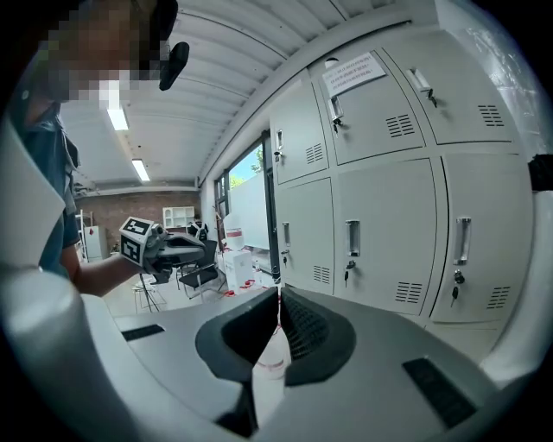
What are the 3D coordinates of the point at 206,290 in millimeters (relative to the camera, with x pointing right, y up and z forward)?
(-1428, -1381, 2167)

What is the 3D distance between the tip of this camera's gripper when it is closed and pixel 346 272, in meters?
0.361

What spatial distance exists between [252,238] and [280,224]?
189.4cm

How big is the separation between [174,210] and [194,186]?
107.0cm

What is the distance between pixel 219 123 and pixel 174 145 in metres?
1.128

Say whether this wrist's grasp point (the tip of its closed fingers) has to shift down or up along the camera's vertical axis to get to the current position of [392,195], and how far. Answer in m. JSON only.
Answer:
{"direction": "up", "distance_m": 0.119}

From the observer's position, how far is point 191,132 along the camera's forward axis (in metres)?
1.862

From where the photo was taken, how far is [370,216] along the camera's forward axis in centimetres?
33.3

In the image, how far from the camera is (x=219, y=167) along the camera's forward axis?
2.930 metres

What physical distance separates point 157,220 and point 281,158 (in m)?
4.718

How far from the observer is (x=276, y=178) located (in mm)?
627

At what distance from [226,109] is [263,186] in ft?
4.575

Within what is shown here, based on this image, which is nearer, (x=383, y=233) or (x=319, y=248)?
(x=383, y=233)

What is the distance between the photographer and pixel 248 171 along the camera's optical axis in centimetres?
245.3

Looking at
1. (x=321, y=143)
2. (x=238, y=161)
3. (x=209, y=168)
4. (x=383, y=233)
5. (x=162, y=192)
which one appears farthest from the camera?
(x=162, y=192)

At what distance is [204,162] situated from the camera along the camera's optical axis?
3145 millimetres

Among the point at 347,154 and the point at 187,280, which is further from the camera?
the point at 187,280

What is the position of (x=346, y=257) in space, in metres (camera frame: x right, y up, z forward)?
(0.220, -0.125, 0.394)

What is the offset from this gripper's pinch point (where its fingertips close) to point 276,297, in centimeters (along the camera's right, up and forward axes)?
(0.4, -1.1, -0.9)

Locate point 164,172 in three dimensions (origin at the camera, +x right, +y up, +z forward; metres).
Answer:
(-3.352, 1.398, 2.954)

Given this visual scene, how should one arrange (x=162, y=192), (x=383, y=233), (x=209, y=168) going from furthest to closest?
(x=162, y=192)
(x=209, y=168)
(x=383, y=233)

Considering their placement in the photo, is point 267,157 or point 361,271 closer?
point 361,271

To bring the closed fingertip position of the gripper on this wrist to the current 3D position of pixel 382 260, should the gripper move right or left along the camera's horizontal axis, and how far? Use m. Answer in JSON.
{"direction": "right", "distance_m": 0.303}

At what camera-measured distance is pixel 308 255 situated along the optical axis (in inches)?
20.34

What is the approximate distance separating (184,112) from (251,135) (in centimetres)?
113.0

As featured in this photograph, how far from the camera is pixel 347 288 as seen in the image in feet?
1.272

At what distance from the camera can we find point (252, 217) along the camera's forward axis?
235.9 cm
